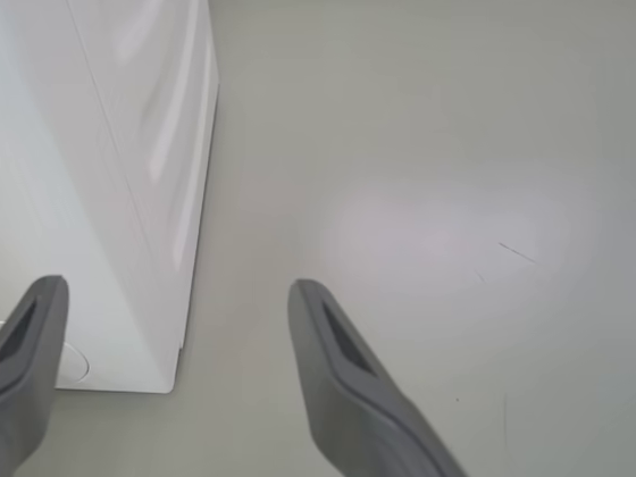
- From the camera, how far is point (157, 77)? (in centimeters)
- Point (157, 77) sits about 36.9 cm away.
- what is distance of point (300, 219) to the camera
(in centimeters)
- The depth is 55.0 cm.
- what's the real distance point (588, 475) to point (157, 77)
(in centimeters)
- Roughly 37.2 cm.
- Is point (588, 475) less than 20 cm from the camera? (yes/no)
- No
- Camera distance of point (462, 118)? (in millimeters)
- Around 637 mm.
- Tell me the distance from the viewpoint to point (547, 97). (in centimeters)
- Point (547, 97) sits about 65.3 cm away.
